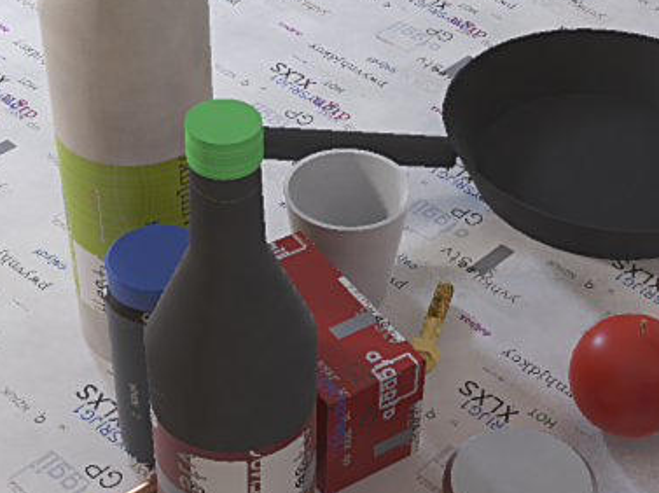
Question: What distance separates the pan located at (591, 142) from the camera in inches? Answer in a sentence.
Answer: I'd say 41.8 in.

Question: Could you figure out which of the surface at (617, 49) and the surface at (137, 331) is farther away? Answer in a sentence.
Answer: The surface at (617, 49) is further away.

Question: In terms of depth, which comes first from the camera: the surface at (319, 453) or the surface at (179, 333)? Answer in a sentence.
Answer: I'd say the surface at (179, 333).

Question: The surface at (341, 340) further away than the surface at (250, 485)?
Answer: Yes.

